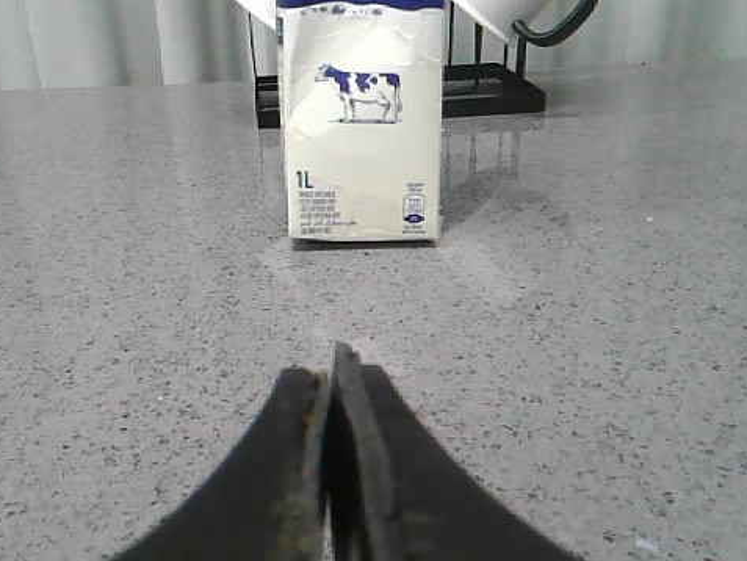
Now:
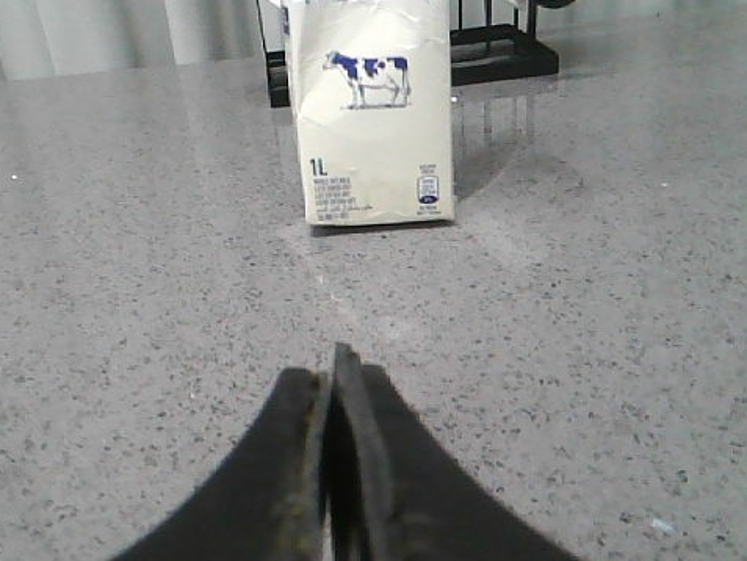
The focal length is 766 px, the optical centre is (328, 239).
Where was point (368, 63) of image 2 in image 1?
[361, 77]
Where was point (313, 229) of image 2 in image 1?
[296, 243]
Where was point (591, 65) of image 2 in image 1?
[577, 105]
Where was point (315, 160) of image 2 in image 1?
[302, 172]
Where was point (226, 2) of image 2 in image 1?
[218, 26]
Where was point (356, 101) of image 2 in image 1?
[346, 114]
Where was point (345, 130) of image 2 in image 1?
[333, 144]
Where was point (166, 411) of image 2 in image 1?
[131, 412]
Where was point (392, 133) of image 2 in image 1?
[380, 148]
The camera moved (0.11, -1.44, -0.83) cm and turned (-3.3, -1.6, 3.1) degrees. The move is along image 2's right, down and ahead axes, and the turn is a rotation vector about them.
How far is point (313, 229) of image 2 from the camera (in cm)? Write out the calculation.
In image 1: (296, 243)
Lens distortion: small
Corrected for the turn = (296, 243) rotated by (3.3, 1.6, -3.1) degrees = (316, 200)
Disparity in y = 200 - 229 = -29 px
Pixels from centre = 200 - 239 = -39 px
Depth = (focal length · move down - pixels from centre · move ahead) / disparity = (766 · (-1.44) - (-39) · (-0.83)) / (-29) = (-1103.04 - 32.37) / (-29) = -1135.41 / (-29) = 39.2 cm
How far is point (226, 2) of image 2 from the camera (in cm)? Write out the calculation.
In image 1: (218, 26)
Lens distortion: small
Corrected for the turn = (218, 26) rotated by (3.3, 1.6, -3.1) degrees = (225, -16)
Disparity in y = -16 - 2 = -18 px
Pixels from centre = -16 - 239 = -255 px
Depth = (focal length · move down - pixels from centre · move ahead) / disparity = (766 · (-1.44) - (-255) · (-0.83)) / (-18) = (-1103.04 - 211.65) / (-18) = -1314.69 / (-18) = 73.0 cm
